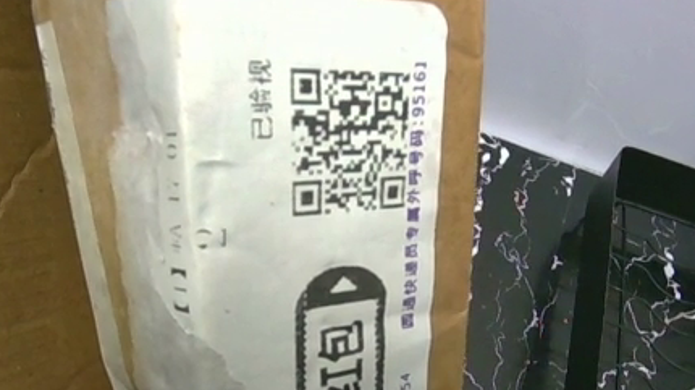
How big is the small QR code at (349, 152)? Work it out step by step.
Actual span ≈ 1.5 cm
Edges: (349, 70), (349, 211)
Span in the image = 211 − 70 = 141 px
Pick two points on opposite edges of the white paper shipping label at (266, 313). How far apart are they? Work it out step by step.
Actual span ≈ 3.7 cm
Edges: (130, 308), (429, 320)
Span in the image = √((429 − 130)² + (320 − 308)²) = 299 px
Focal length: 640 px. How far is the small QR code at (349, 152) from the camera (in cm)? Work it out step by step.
Distance = focal length × actual span / span in the image = 640 × 1.5 / 141 = 6.8 cm
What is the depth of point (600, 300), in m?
0.415
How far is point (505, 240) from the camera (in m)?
0.530
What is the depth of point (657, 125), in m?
0.564
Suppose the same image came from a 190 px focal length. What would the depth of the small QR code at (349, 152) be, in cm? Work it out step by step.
Distance = focal length × actual span / span in the image = 190 × 1.5 / 141 = 2.0 cm
